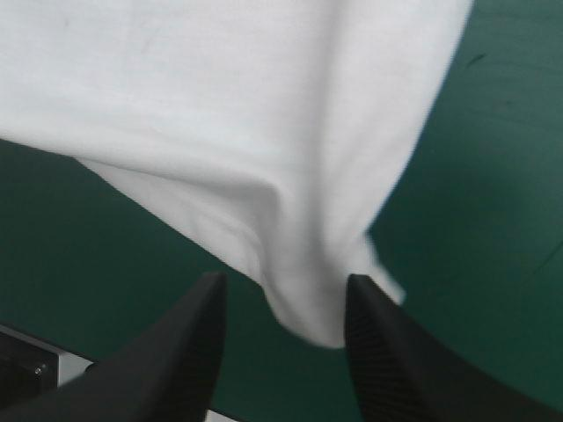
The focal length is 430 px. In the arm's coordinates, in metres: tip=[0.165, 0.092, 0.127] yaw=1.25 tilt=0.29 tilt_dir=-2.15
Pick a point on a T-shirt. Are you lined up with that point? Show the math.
T-shirt: pixel (221, 106)
Where the gripper would land: (313, 250)
Error right in the picture ≈ -0.038 m
Error up in the picture ≈ 0.048 m
Picture right, in the arm's axes = (cos(yaw), sin(yaw)) = (cos(1.25), sin(1.25)) = (0.315, 0.949)
Picture up, in the arm's axes = (-sin(yaw), cos(yaw)) = (-0.949, 0.315)
Move = error right × picture right + error up × picture up = -0.038 × (0.315, 0.949) + 0.048 × (-0.949, 0.315) = (-0.058, -0.021) m
Goal = tip + move = (0.165, 0.092) + (-0.058, -0.021) = (0.107, 0.071) m
Distance to move = √((-0.058)² + (-0.021)²) = 0.062 m
Lined up (within 0.02 m)? 0.062 ≥ 0.02, so no
